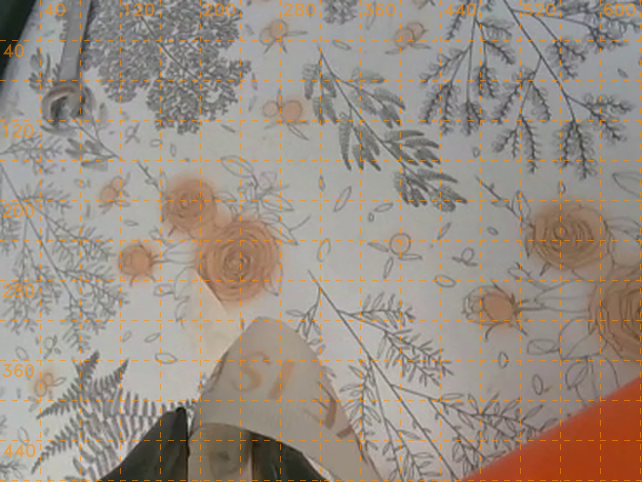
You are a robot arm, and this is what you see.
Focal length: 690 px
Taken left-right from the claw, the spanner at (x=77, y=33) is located 8.8 cm left.
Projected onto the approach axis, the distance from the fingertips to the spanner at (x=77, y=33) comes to 31.8 cm.
